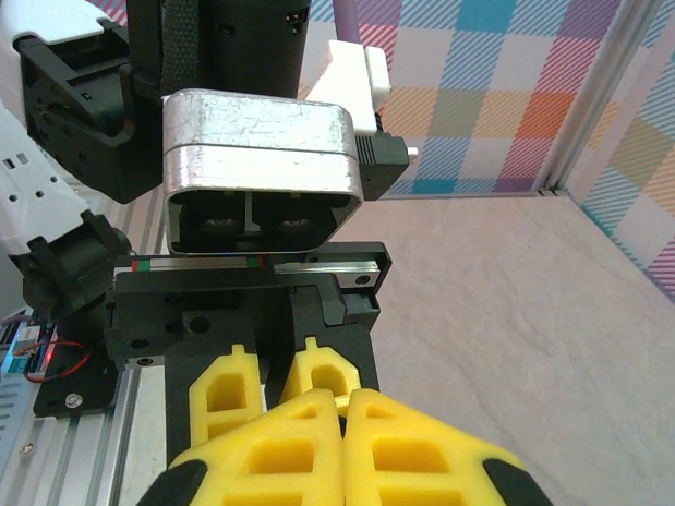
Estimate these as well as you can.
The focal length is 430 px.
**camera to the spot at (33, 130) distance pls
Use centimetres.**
22.5

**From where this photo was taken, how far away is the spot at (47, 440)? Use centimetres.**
38.3

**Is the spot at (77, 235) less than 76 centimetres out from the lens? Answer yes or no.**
yes

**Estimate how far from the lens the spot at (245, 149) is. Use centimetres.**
8.2

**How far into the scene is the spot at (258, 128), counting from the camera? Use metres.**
0.084

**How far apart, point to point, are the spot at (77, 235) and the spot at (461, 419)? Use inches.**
16.1

